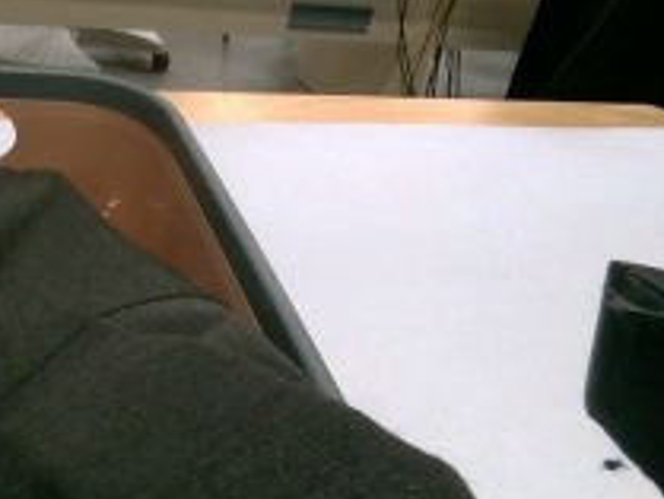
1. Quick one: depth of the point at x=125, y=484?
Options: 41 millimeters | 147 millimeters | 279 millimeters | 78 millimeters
78 millimeters
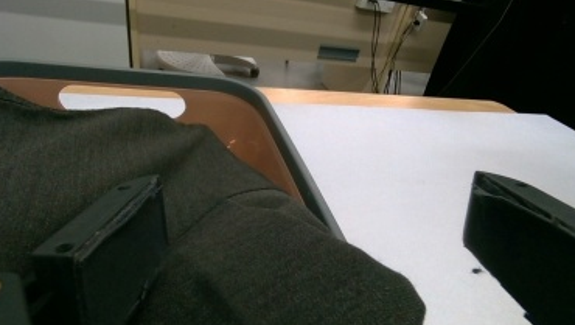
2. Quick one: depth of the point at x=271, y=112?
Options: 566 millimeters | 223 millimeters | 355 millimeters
223 millimeters
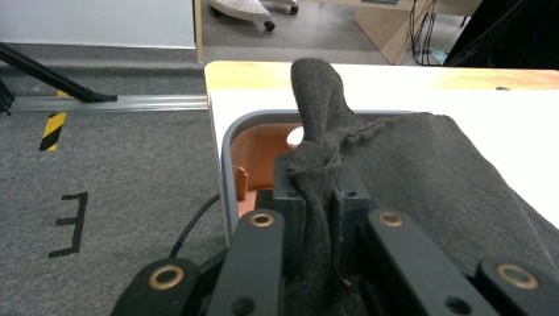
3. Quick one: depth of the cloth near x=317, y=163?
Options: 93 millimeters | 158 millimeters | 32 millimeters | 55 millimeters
93 millimeters
